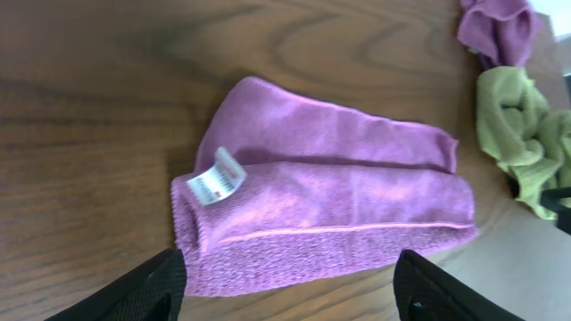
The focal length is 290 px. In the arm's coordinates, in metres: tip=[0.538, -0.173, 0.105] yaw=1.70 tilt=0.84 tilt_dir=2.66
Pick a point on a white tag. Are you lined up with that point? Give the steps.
White tag: pixel (217, 183)
Where the gripper would land if lowered vertically: (204, 243)
Gap right in the picture ≈ 0.005 m
Gap up in the picture ≈ 0.035 m
Picture right, in the arm's axes = (cos(yaw), sin(yaw)) = (cos(1.70), sin(1.70)) = (-0.129, 0.992)
Picture up, in the arm's axes = (-sin(yaw), cos(yaw)) = (-0.992, -0.129)
Move = gap right * picture right + gap up * picture up = 0.005 * (-0.129, 0.992) + 0.035 * (-0.992, -0.129) = (-0.035, 0.000) m
Goal = tip + move = (0.538, -0.173) + (-0.035, 0.000) = (0.503, -0.173) m
Distance to move = sqrt((-0.035)^2 + 0.000^2) = 0.035 m
Lined up (within 0.02 m)? 0.035 >= 0.02, so no
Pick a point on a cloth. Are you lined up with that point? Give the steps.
Cloth: pixel (351, 195)
Where the gripper would land if lowered vertically: (204, 243)
Gap right in the picture ≈ 0.126 m
Gap up in the picture ≈ 0.034 m
Picture right, in the arm's axes = (cos(yaw), sin(yaw)) = (cos(1.70), sin(1.70)) = (-0.129, 0.992)
Picture up, in the arm's axes = (-sin(yaw), cos(yaw)) = (-0.992, -0.129)
Move = gap right * picture right + gap up * picture up = 0.126 * (-0.129, 0.992) + 0.034 * (-0.992, -0.129) = (-0.050, 0.121) m
Goal = tip + move = (0.538, -0.173) + (-0.050, 0.121) = (0.488, -0.052) m
Distance to move = sqrt((-0.050)^2 + 0.121^2) = 0.131 m
Lined up (within 0.02 m)? 0.131 >= 0.02, so no
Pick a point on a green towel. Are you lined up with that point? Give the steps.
Green towel: pixel (532, 155)
Where the gripper would land if lowered vertically: (204, 243)
Gap right in the picture ≈ 0.417 m
Gap up in the picture ≈ 0.098 m
Picture right, in the arm's axes = (cos(yaw), sin(yaw)) = (cos(1.70), sin(1.70)) = (-0.129, 0.992)
Picture up, in the arm's axes = (-sin(yaw), cos(yaw)) = (-0.992, -0.129)
Move = gap right * picture right + gap up * picture up = 0.417 * (-0.129, 0.992) + 0.098 * (-0.992, -0.129) = (-0.151, 0.401) m
Goal = tip + move = (0.538, -0.173) + (-0.151, 0.401) = (0.387, 0.228) m
Distance to move = sqrt((-0.151)^2 + 0.401^2) = 0.428 m
Lined up (within 0.02 m)? 0.428 >= 0.02, so no
